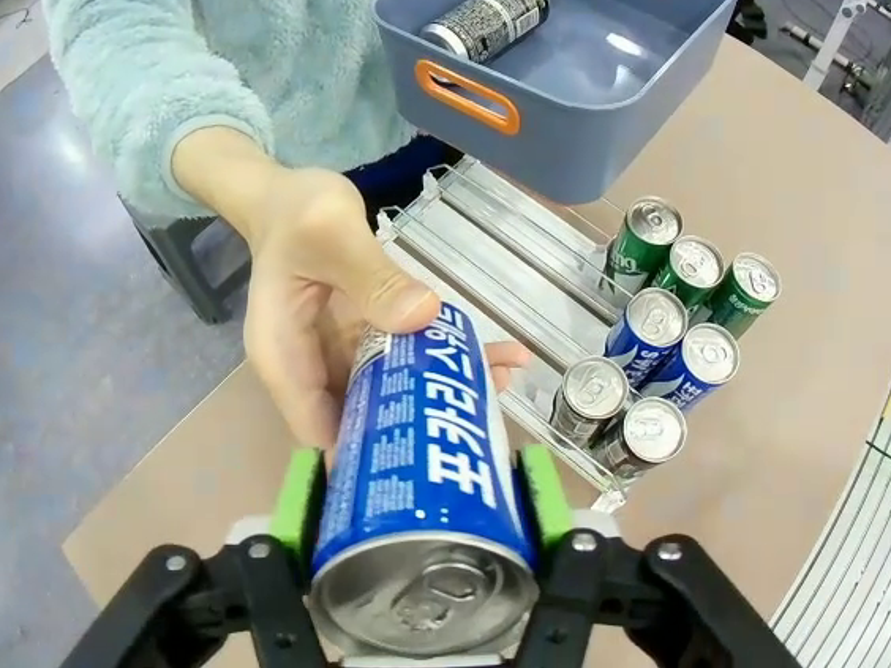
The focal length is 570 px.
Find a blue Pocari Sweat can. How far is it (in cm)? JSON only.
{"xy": [422, 564], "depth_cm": 10.1}
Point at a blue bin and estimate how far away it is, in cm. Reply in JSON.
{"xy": [563, 109], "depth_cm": 30.1}
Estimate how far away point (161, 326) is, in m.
1.617
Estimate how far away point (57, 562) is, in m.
1.275
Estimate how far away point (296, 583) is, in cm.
9.2
